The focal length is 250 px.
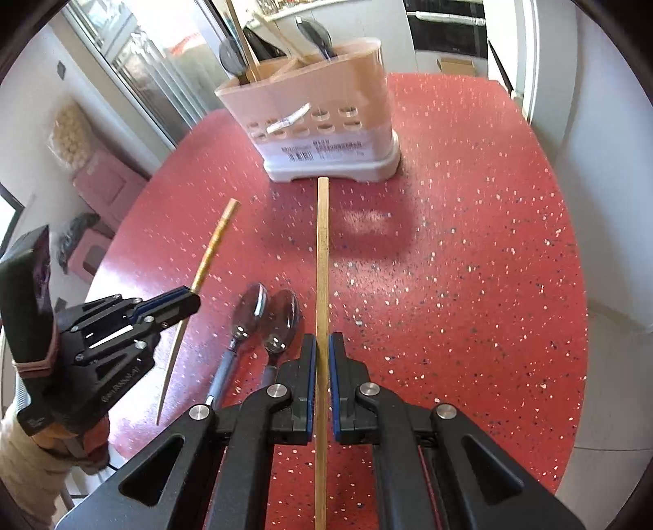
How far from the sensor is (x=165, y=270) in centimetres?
28.8

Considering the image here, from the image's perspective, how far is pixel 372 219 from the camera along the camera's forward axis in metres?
0.218

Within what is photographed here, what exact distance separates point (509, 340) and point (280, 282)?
0.192 meters

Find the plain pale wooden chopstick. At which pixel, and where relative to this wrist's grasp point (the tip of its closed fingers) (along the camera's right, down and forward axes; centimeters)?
(323, 253), offset (0.1, -5.0, 0.9)

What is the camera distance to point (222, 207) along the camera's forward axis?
0.987 ft

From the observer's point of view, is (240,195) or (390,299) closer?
(390,299)

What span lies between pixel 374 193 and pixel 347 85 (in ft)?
0.359

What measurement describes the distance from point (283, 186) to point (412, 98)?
0.256 metres

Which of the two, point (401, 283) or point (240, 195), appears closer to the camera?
point (401, 283)

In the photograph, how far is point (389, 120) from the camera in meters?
0.190

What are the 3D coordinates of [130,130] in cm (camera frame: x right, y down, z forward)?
(-88.7, -69.5, 76.8)

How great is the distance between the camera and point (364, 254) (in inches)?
8.06

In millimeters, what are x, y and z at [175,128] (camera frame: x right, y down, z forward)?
(-662, -689, 857)

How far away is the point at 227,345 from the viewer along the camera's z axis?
20.7cm

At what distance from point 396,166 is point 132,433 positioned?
0.432 metres

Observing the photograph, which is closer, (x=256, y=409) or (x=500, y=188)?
(x=256, y=409)

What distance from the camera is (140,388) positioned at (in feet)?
0.718

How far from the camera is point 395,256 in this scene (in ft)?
0.641
